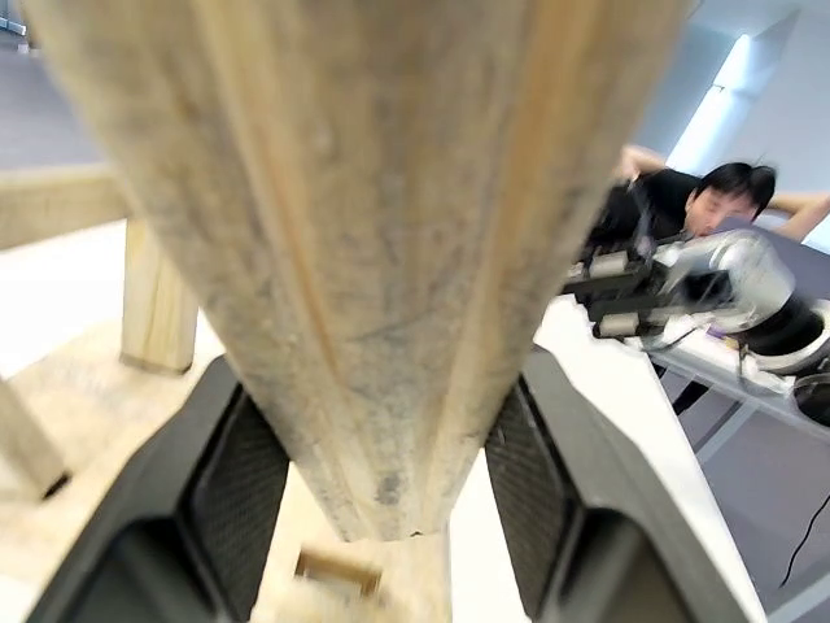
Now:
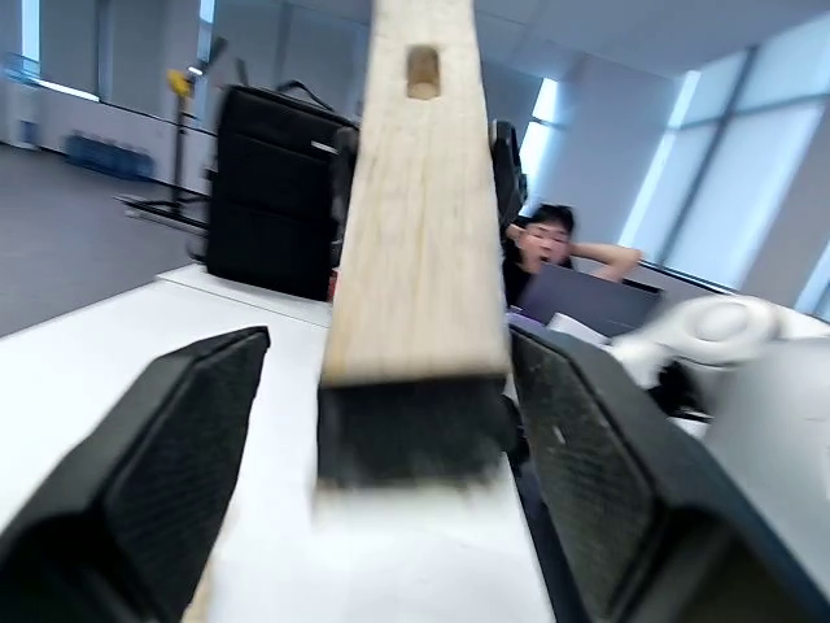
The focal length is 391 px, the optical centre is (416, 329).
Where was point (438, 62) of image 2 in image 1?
out of view
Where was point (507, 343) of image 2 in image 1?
moved
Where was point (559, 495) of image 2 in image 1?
on the gripper
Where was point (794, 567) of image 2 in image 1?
on the gripper
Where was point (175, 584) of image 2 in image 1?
on the gripper
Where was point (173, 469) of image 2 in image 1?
on the gripper
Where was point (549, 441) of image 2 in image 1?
on the gripper
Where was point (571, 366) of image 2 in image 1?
on the gripper
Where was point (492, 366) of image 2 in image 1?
moved
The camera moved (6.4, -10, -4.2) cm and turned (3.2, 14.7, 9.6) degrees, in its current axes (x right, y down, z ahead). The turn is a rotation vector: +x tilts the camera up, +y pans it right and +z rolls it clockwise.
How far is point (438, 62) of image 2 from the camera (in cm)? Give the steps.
Same point in image 1: out of view, so can't triangulate
Depth by eye ~ 13.2 cm
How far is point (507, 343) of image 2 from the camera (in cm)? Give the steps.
Same point in image 1: it moved, so can't triangulate
Depth by eye ~ 9.1 cm
